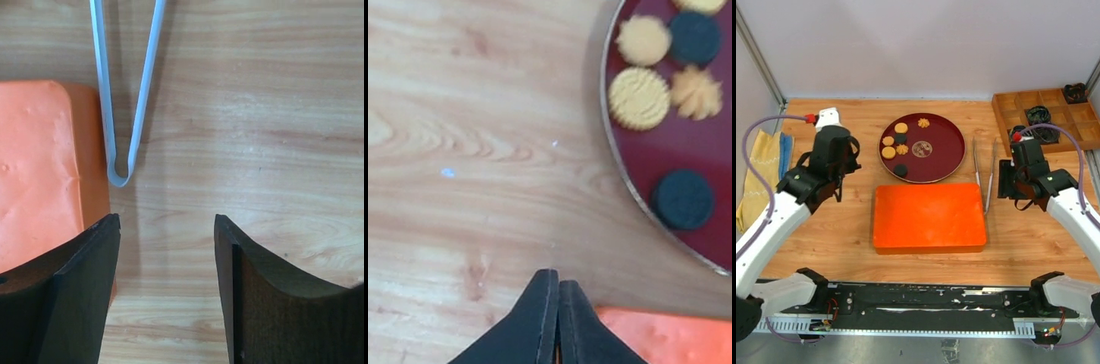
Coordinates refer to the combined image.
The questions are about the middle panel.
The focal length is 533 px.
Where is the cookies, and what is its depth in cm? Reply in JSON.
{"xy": [639, 97], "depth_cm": 40.6}
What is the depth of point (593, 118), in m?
0.41
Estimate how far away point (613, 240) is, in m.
0.40
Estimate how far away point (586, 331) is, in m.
0.10
